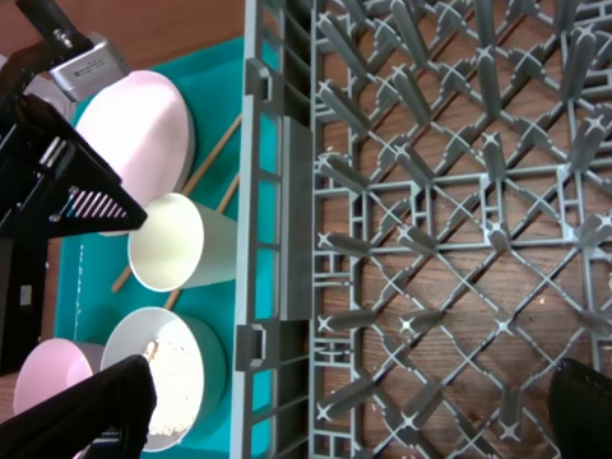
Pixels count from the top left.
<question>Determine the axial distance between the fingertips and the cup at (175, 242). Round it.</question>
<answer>About 22 centimetres.</answer>
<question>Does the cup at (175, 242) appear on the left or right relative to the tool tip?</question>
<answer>Left.</answer>
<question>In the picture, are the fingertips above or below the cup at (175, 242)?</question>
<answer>Below.</answer>
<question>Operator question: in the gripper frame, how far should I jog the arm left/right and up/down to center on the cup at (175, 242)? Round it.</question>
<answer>14 centimetres left / 8 centimetres down.</answer>
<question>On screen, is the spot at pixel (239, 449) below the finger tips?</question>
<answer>Yes.</answer>
